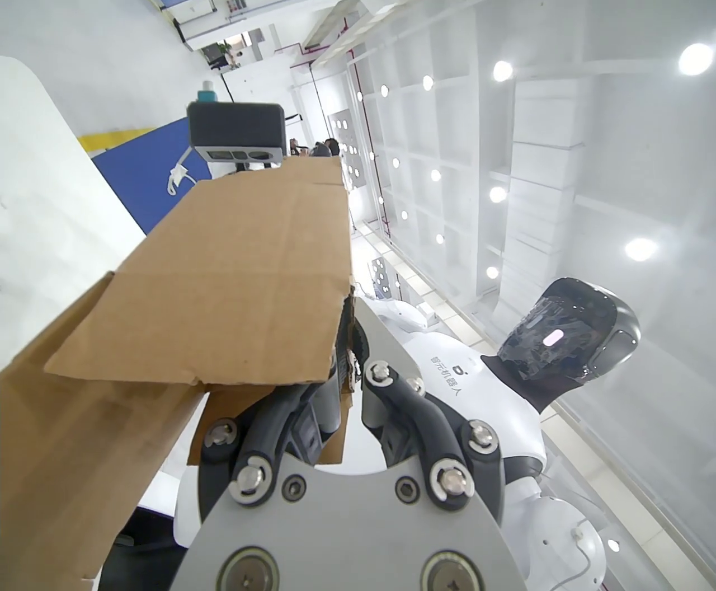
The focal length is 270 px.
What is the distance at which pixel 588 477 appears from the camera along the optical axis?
148.41 inches

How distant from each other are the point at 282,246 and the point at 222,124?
142 millimetres

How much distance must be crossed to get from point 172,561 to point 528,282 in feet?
17.764

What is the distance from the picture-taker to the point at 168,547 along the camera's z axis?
682 mm

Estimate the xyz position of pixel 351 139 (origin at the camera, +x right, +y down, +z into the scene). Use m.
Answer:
(0.067, -4.493, 7.265)

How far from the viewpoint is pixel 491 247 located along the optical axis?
16.734ft

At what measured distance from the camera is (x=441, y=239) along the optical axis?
613.3 cm

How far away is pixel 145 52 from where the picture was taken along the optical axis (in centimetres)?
299.9

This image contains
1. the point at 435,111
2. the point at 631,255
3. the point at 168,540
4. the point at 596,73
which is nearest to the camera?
the point at 168,540

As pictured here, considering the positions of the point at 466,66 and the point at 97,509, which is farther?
the point at 466,66

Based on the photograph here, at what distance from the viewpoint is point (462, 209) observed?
5156 mm

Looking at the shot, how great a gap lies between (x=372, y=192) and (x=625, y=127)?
5825mm

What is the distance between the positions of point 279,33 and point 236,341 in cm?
881.2

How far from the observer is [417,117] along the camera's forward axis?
17.329 ft

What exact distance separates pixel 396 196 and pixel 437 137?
222.8 cm

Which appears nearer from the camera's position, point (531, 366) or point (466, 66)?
point (531, 366)

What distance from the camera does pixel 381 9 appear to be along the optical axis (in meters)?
4.291

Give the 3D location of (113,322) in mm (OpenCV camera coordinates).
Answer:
(-67, 5, 73)

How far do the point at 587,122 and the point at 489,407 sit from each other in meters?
4.216

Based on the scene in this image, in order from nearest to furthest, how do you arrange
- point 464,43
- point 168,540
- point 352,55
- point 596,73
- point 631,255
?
point 168,540
point 596,73
point 631,255
point 464,43
point 352,55

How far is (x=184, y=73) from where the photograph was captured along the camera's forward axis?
423.6cm

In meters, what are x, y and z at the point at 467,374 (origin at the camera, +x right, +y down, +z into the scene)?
(0.197, 0.118, 0.440)

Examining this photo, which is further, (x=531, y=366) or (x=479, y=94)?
(x=479, y=94)
